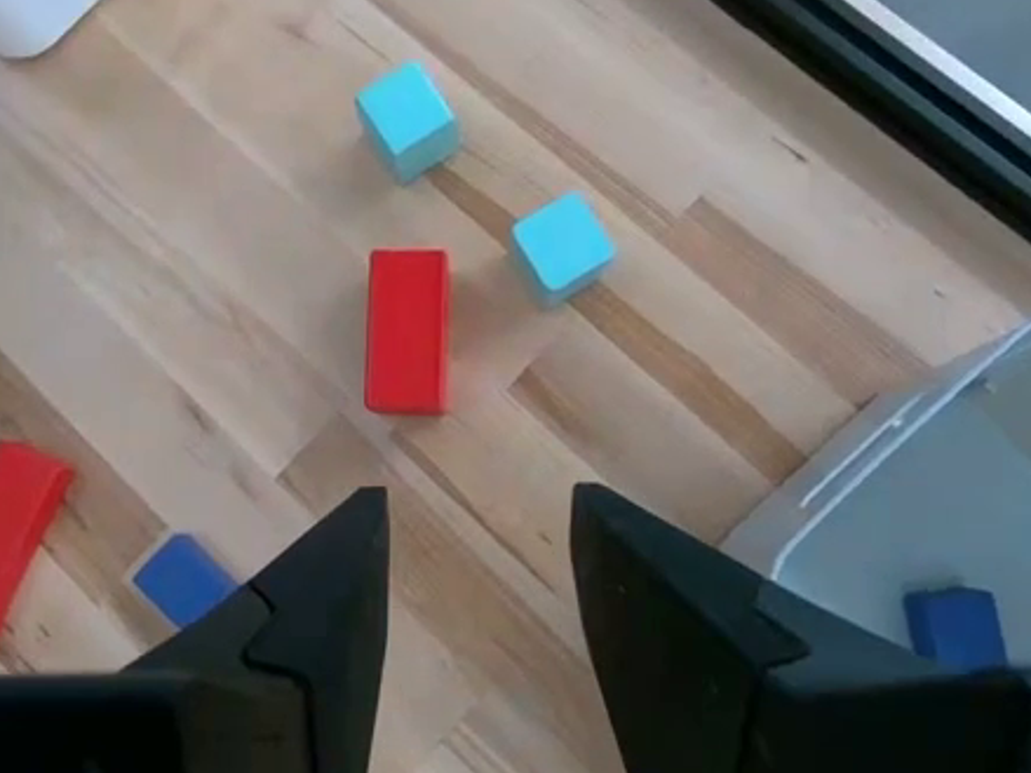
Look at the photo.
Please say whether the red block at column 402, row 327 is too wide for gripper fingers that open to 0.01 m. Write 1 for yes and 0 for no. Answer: 1
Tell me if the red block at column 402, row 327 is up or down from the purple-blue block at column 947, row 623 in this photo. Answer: Up.
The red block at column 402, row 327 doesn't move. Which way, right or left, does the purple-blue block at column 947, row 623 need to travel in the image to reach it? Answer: Left.
